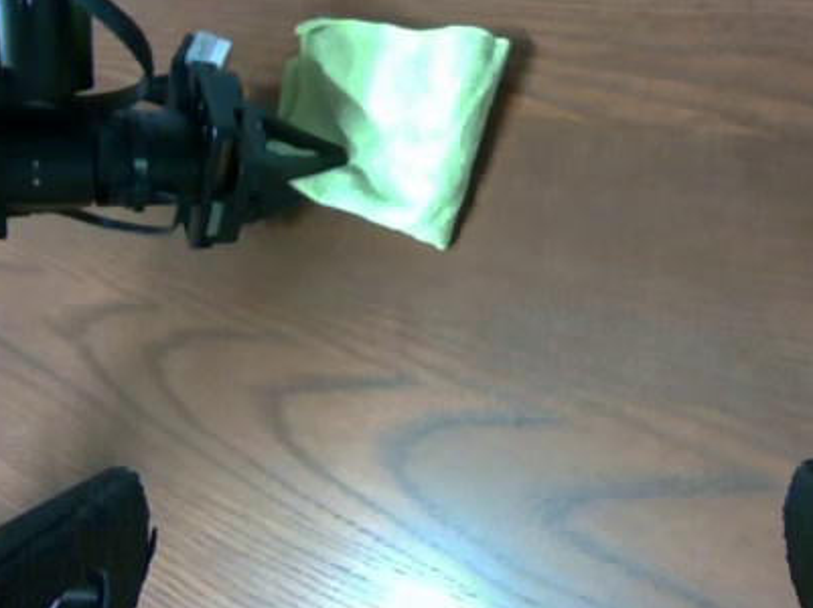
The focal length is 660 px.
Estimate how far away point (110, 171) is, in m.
0.35
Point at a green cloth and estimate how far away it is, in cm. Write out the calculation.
Position in the image: (390, 86)
Opposite edges: (351, 211), (405, 28)
Size in the image = √((405 − 351)² + (211 − 28)²) = 191 px
Real size ≈ 12.0 cm
Distance from the camera = focal length × real size ÷ size in the image = 660 × 12.0 ÷ 191 = 41.5 cm
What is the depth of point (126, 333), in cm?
48.8
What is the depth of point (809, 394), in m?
0.31
